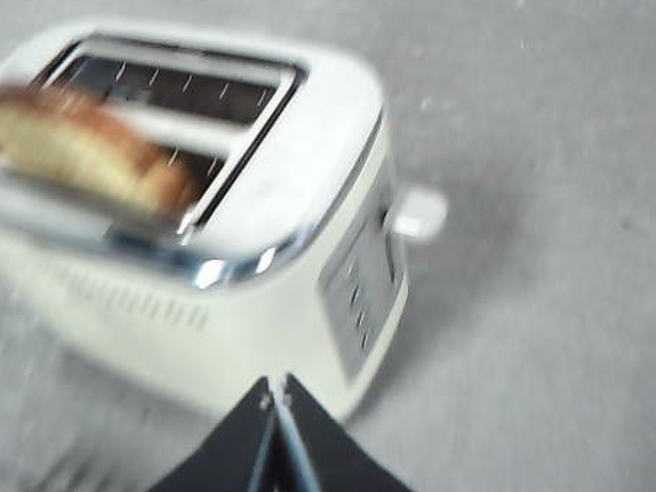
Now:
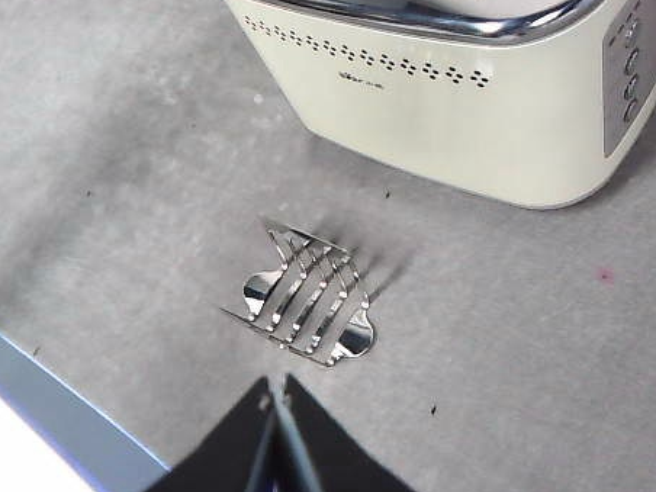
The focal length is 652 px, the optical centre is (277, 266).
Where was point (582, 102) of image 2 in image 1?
[311, 339]
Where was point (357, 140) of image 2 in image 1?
[109, 355]
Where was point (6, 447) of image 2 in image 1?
out of view
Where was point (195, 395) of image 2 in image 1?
out of view
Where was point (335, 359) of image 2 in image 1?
out of view
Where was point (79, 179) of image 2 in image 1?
out of view
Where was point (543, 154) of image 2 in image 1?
hidden
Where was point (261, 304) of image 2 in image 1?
out of view
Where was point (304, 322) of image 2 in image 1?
out of view
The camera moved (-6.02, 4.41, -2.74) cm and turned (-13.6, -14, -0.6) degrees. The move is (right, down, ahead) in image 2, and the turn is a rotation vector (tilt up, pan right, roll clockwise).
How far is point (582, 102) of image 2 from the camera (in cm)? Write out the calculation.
Same point in image 1: (311, 339)
Lens distortion: small
Without the rotation = (311, 339) rotated by (13.6, 14, 0.6) degrees = (477, 184)
Parallax in x = 477 - 582 = -105 px
Pixels from centre = 477 - 277 = 200 px
Depth = (focal length * move right - pixels from centre * move ahead) / parallax = (652 * (-6.02) - 200 * (-2.74)) / (-105) = (-3925.04 - (-548)) / (-105) = -3377.04 / (-105) = 32.2 cm
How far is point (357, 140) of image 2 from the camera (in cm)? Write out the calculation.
Same point in image 1: (109, 355)
Lens distortion: small
Without the rotation = (109, 355) rotated by (13.6, 14, 0.6) degrees = (273, 197)
Parallax in x = 273 - 357 = -84 px
Pixels from centre = 273 - 277 = -4 px
Depth = (focal length * move right - pixels from centre * move ahead) / parallax = (652 * (-6.02) - (-4) * (-2.74)) / (-84) = (-3925.04 - 10.96) / (-84) = -3936 / (-84) = 46.9 cm
